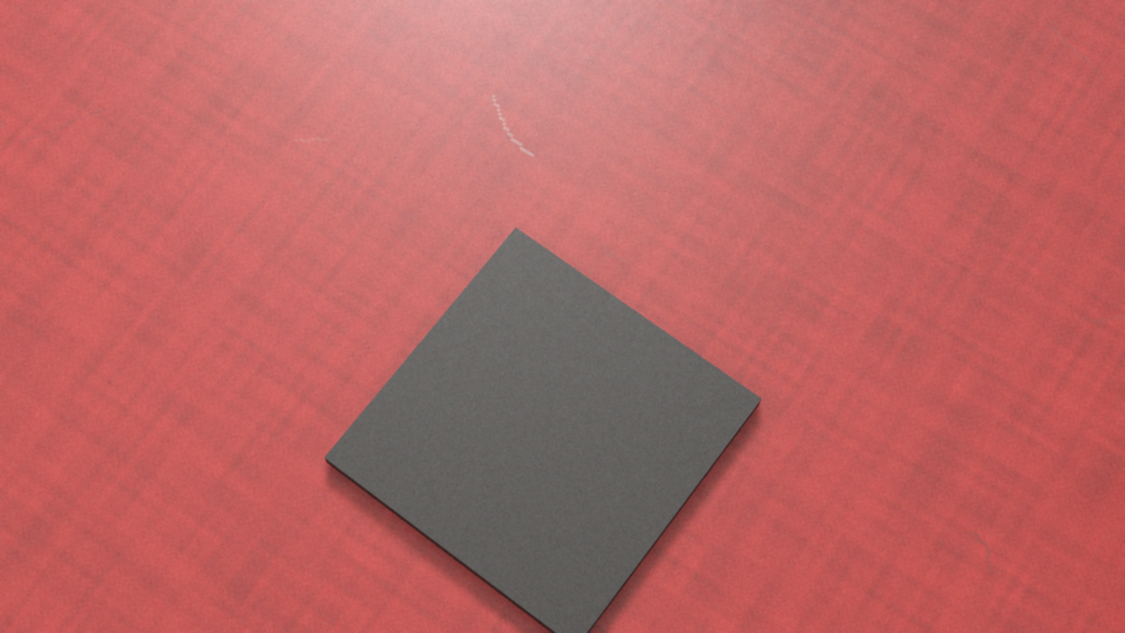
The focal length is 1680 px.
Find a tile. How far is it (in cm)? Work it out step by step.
Location: (544, 435)
Edge pixels: (422, 339), (669, 525)
Size in the image = √((669 - 422)² + (525 - 339)²) = 309 px
Physical size ≈ 5.7 cm
Depth = focal length · physical size / size in the image = 1680 · 5.7 / 309 = 31.0 cm
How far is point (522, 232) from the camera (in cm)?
31.9
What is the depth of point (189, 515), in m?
0.30
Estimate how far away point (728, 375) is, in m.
0.31
